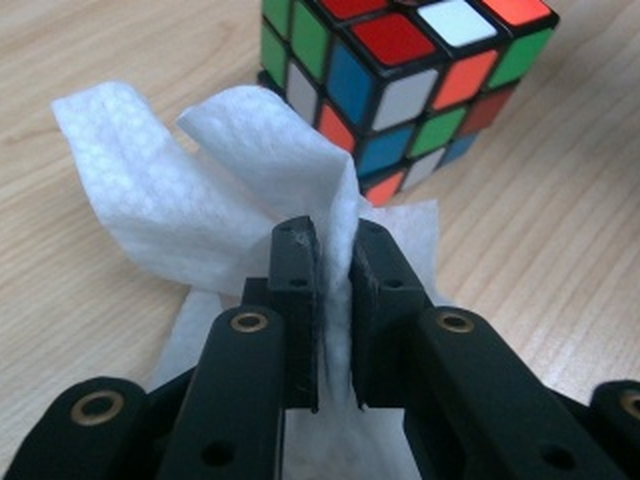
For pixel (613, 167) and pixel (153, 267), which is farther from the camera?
Pixel (613, 167) sits farther back.
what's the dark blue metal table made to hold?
the table isn't dark blue metal, it's light wood-look
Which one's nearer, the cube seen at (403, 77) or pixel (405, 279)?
Closer: pixel (405, 279)
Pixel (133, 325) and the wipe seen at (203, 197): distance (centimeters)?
It's about 5.2 centimetres.
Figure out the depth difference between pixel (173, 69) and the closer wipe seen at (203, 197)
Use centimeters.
Pixel (173, 69) sits 7.9 centimetres further back.
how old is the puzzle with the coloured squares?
can't tell its age from a photo.
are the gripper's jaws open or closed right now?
they're closed, pinching something between them.
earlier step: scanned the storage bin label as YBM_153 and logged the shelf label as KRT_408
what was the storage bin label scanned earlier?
the storage bin label was YBM_153.
